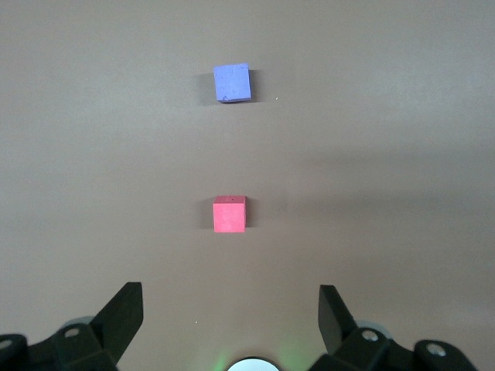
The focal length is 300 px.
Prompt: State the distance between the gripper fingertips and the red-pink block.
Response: 41.0 cm

